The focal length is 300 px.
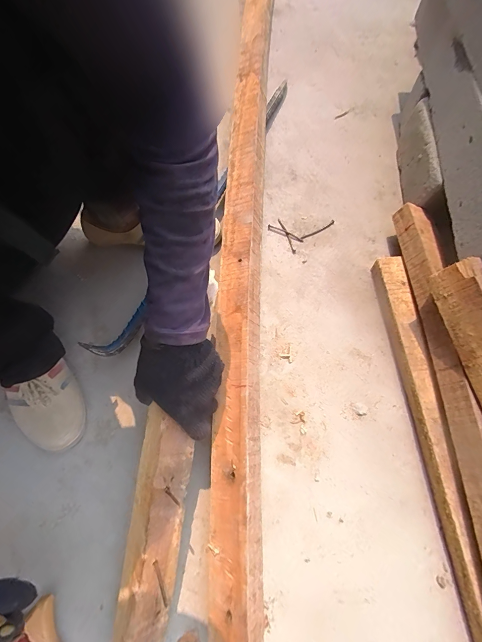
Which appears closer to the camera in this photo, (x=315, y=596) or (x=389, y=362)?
(x=315, y=596)

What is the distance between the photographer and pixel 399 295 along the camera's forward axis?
0.499 m

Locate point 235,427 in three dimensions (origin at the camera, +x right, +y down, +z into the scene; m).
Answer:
(-0.008, 0.139, 0.397)

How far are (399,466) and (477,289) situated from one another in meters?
0.267

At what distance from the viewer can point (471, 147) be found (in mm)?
445

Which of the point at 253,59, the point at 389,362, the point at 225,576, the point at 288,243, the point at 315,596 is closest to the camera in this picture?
the point at 225,576

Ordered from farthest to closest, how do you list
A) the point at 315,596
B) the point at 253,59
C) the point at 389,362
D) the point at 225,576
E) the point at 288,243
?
the point at 253,59
the point at 288,243
the point at 389,362
the point at 315,596
the point at 225,576

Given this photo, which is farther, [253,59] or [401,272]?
[253,59]

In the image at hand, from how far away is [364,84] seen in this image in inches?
30.78

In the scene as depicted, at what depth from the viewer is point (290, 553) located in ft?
1.343

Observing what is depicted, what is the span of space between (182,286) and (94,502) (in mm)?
358

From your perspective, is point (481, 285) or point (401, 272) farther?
point (401, 272)

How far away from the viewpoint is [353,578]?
0.400 metres

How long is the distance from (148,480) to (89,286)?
0.358m

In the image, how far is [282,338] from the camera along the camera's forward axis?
510 mm

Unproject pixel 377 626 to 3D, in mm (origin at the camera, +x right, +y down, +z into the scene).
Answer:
(173, 385, 383)

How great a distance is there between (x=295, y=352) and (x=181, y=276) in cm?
27.4

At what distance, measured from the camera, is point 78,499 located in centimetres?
43.5

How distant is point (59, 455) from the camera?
0.451m

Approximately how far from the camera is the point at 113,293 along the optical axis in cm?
53.8

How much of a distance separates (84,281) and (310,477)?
1.641 ft

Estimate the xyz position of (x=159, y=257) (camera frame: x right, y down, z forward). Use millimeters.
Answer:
(-77, -60, 285)

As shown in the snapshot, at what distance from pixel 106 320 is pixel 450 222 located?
23.10 inches
